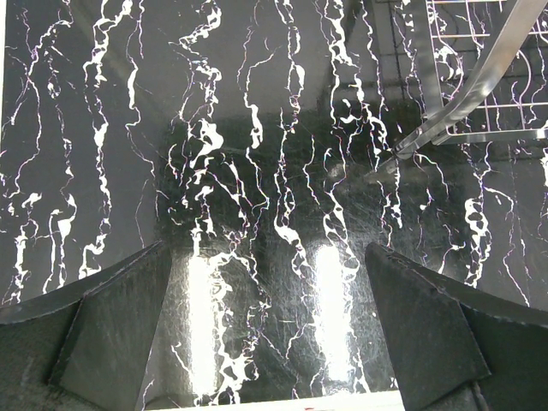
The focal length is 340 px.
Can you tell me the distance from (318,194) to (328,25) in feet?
0.69

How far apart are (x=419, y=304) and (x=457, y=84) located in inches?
15.49

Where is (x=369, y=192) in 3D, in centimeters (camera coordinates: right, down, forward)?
(10.7, -1.9, 38.0)

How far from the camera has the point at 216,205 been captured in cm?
37.2

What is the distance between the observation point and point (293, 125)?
1.270 feet

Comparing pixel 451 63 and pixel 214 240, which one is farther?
pixel 451 63

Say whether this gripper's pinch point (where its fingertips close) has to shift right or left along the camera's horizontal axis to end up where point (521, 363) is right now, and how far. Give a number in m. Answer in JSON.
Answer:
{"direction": "right", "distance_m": 0.046}

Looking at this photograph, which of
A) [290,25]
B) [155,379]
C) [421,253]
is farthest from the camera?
[290,25]

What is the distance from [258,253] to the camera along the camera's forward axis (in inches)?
14.44

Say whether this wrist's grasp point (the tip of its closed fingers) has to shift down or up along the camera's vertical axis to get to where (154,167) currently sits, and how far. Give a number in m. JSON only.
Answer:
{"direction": "up", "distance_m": 0.066}

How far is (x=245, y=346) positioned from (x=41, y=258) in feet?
0.79

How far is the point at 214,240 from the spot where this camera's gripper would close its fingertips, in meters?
0.23

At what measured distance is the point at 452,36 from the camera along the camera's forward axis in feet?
1.33

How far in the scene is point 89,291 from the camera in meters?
0.09

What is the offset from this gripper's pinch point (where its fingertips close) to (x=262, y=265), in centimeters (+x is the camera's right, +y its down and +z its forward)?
(-1.2, 4.3, 21.6)

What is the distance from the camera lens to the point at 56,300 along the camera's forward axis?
8.2cm

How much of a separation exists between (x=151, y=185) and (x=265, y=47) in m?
0.21

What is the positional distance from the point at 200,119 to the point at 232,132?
0.04m

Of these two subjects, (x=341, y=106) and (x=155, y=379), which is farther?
(x=341, y=106)

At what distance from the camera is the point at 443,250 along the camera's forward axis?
0.37 meters

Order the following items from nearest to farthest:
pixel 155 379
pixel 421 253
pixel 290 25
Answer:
pixel 155 379 < pixel 421 253 < pixel 290 25

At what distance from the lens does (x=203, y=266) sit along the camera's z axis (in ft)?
1.19

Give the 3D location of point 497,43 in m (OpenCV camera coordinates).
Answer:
(0.144, -0.107, 0.213)

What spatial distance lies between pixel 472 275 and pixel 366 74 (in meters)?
0.26

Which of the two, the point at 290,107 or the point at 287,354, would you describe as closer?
the point at 287,354

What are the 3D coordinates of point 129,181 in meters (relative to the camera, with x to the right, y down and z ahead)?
(-0.163, -0.031, 0.372)

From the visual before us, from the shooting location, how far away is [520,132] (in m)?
0.32
